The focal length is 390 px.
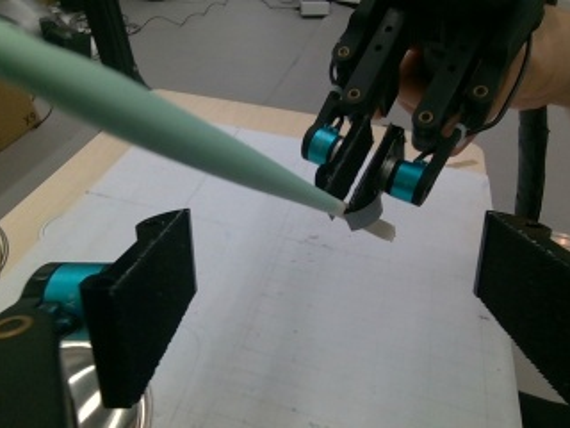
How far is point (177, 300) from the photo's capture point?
0.087m

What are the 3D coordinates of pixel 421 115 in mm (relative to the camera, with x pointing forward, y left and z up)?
(149, -53, 39)

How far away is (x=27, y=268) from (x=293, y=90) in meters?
1.711

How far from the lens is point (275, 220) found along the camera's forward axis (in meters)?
0.464

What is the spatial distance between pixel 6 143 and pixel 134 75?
26.97 inches

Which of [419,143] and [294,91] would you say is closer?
[419,143]

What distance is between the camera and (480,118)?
14.6cm

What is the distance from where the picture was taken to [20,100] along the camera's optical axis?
1.616 metres

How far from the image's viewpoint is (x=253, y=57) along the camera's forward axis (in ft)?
7.233

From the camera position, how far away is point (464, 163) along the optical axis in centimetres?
57.1

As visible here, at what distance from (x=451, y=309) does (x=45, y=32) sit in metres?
2.424

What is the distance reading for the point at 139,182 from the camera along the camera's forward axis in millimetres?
508

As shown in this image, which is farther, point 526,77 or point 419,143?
point 526,77

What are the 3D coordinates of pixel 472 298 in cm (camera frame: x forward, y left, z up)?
(38.9, -19.3, -8.7)

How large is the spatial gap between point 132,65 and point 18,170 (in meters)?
0.627

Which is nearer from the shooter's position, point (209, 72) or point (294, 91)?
point (294, 91)

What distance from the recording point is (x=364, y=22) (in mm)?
168

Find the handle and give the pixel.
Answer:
[141,98]
